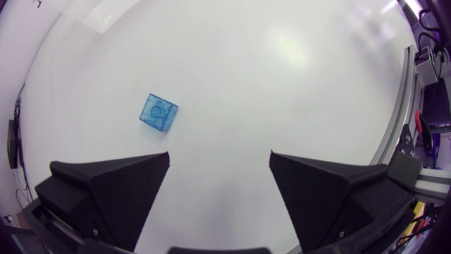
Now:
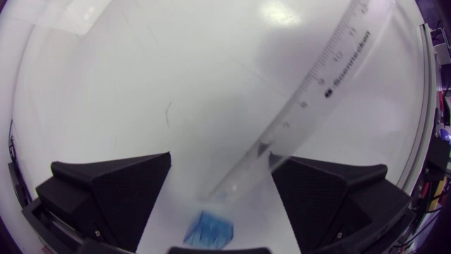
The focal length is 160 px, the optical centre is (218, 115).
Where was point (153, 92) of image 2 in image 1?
[131, 75]
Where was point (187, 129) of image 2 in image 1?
[143, 99]
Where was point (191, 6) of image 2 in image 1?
[164, 27]
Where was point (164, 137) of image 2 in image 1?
[130, 102]
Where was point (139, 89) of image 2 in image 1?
[124, 73]
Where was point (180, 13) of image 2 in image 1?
[157, 31]
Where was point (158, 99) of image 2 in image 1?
[133, 80]
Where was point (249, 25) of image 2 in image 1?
[193, 41]
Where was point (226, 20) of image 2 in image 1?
[180, 38]
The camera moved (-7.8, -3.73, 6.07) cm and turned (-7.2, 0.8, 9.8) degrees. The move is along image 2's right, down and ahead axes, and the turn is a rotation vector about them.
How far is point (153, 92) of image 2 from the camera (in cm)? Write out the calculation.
Match in image 1: (131, 75)
Lens distortion: too large to triangulate
Estimated depth: about 12.2 cm
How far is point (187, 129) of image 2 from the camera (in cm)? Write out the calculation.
Match in image 1: (143, 99)
Lens distortion: too large to triangulate
Estimated depth: about 12.1 cm
